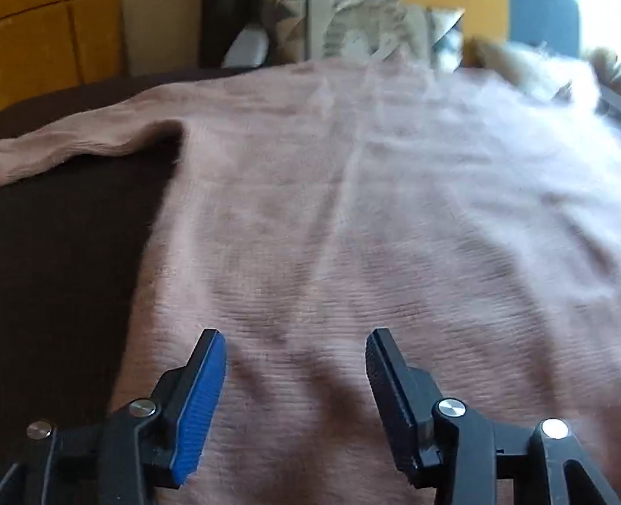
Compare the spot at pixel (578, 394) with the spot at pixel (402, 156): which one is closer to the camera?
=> The spot at pixel (578, 394).
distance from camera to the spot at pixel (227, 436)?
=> 112 millimeters.
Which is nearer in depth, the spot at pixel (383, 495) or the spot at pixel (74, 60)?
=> The spot at pixel (383, 495).
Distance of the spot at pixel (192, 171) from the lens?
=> 211 millimeters.
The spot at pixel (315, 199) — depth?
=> 209 millimeters.
